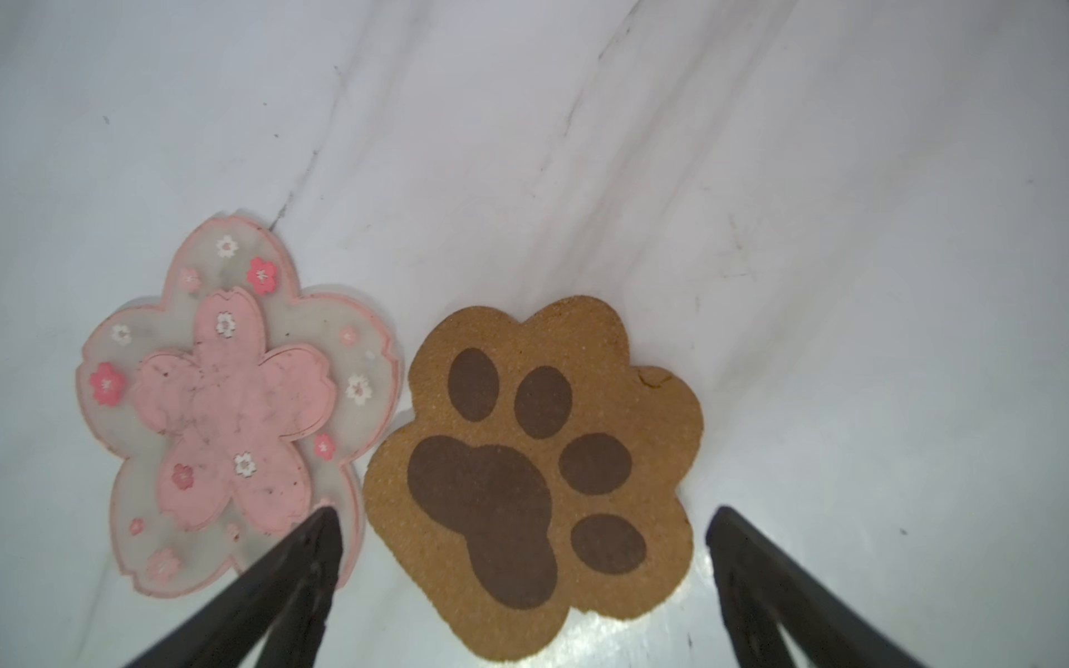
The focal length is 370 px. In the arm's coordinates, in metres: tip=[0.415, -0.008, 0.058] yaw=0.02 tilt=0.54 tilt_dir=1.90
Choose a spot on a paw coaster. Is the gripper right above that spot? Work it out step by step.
Paw coaster: pixel (532, 457)
Going straight down, the gripper lands at: (537, 467)
Offset right in the image ≈ -0.002 m
Offset up in the image ≈ 0.003 m
Image right, in the arm's axes = (cos(yaw), sin(yaw)) = (cos(0.02), sin(0.02)) = (1.000, 0.020)
Image up, in the arm's axes = (-sin(yaw), cos(yaw)) = (-0.020, 1.000)
Move = offset right * image right + offset up * image up = -0.002 * (1.000, 0.020) + 0.003 * (-0.020, 1.000) = (-0.002, 0.003) m
New position = tip + move = (0.415, -0.008) + (-0.002, 0.003) = (0.413, -0.005) m
Length of the move = sqrt((-0.002)^2 + 0.003^2) = 0.004 m
Lined up (within 0.02 m)? 0.004 < 0.02, so yes
